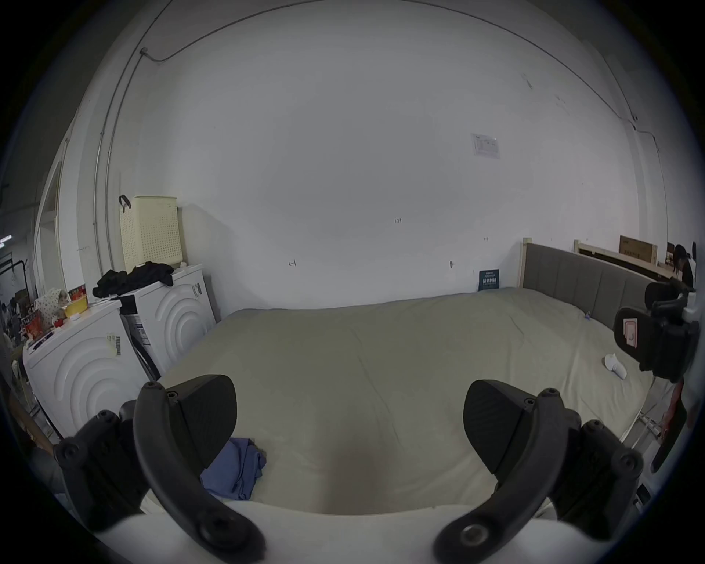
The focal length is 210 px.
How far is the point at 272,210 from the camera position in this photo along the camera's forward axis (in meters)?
1.133

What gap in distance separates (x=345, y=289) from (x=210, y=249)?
3.132ft

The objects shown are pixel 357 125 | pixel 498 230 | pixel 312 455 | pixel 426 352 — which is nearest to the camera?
pixel 312 455

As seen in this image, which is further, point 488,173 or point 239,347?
point 488,173

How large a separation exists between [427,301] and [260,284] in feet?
3.369

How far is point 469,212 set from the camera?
3.708 feet

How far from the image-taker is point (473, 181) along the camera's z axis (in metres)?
1.076

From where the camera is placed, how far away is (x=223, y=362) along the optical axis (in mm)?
684

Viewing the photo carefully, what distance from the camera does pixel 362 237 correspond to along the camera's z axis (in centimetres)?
117.7

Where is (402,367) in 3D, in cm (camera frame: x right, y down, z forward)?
(16.2, 27.5, 62.7)

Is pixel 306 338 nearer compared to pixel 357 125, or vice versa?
pixel 306 338

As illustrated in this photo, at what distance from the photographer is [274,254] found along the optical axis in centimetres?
120.2

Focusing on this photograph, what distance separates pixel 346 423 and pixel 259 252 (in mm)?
1083

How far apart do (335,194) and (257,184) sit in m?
0.484

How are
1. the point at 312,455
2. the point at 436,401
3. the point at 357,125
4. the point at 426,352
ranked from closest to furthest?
the point at 312,455
the point at 436,401
the point at 426,352
the point at 357,125

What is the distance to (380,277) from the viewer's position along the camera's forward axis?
48.61 inches

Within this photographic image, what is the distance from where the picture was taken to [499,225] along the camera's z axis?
3.757 feet

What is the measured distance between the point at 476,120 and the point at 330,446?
1801 millimetres

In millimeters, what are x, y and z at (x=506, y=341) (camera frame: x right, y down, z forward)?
(596, 229, 647)

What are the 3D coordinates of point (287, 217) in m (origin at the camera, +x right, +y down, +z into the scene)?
(-0.385, -0.383, 1.145)

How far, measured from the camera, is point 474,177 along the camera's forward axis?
1.069 meters

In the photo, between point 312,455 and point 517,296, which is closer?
point 312,455

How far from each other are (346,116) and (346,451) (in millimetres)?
1494
